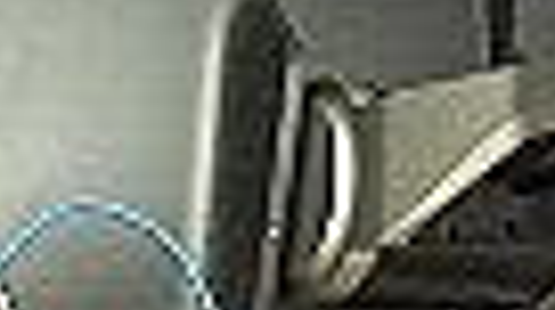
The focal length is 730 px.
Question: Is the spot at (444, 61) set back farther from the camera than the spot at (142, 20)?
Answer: yes

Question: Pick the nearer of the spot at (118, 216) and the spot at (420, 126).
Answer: the spot at (420, 126)

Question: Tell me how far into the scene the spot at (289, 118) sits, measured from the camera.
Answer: around 40.6 centimeters

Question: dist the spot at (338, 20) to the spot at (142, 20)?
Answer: around 14.9 centimeters

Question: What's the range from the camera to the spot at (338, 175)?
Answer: around 37.1 centimeters

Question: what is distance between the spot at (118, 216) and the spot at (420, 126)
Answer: around 17.0 centimeters

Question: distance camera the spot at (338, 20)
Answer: around 51.1 centimeters

